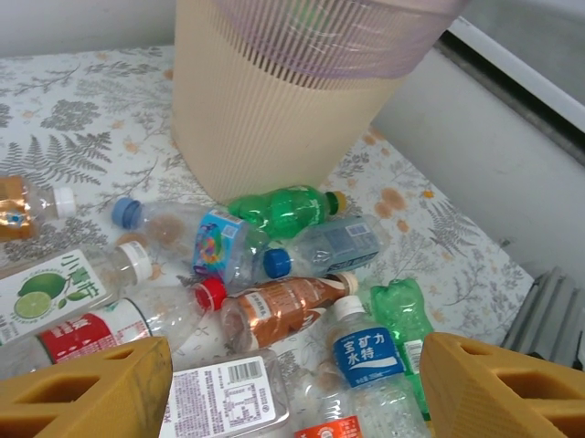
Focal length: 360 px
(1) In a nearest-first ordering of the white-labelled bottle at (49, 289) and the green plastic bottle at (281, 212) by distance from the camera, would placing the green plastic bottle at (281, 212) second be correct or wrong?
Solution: correct
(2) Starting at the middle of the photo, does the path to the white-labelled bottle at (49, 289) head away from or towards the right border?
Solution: away from
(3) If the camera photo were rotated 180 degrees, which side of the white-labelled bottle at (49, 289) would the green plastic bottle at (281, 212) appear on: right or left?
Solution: left
